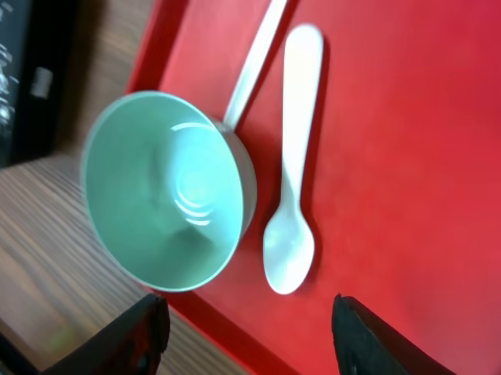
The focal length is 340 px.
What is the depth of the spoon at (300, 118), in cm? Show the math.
True span ≈ 16.5 cm
Endpoints: (284, 294), (309, 24)
Span in the image = √((309 − 284)² + (294 − 24)²) = 271 px
Depth = focal length × true span ÷ span in the image = 340 × 16.5 ÷ 271 = 20.7 cm
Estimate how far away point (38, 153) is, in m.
0.29
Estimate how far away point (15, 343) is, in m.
0.38
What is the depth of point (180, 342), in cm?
27.9
